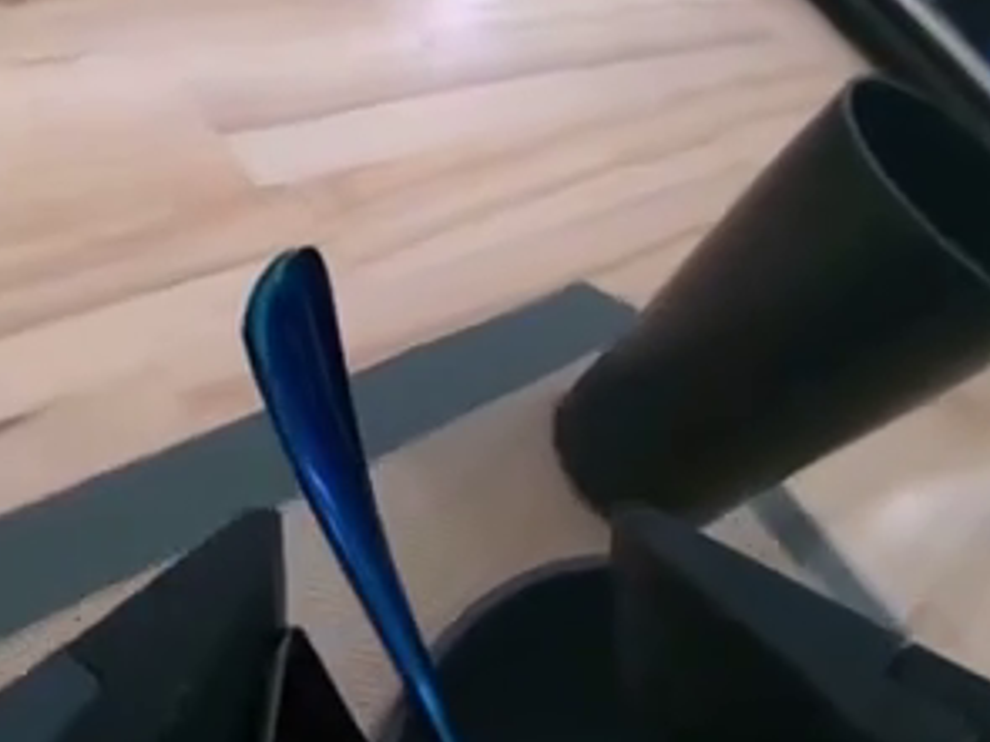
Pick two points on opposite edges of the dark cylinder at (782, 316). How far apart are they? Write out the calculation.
Real span ~ 6.3 cm
Edge pixels: (706, 240), (887, 420)
Span in pixels = sqrt((887 - 706)**2 + (420 - 240)**2) = 255 px
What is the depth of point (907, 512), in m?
0.412
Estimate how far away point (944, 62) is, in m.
0.719
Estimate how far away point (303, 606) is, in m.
0.261
